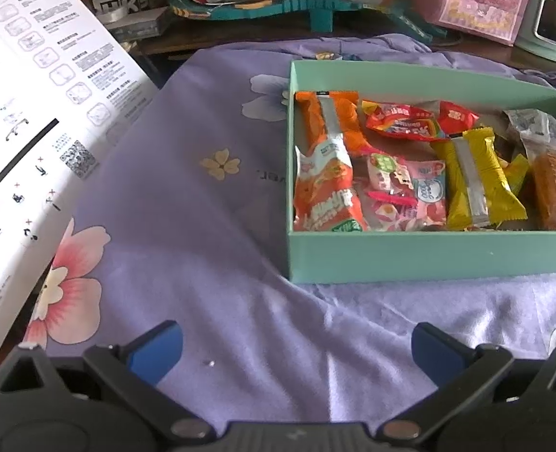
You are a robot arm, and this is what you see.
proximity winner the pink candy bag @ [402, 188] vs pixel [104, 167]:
The pink candy bag @ [402, 188].
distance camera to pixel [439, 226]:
27.0 centimeters.
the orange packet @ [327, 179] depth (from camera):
28.3 centimeters.
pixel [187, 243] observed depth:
28.4 centimeters.
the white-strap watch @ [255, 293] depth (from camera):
Can't see any white-strap watch.
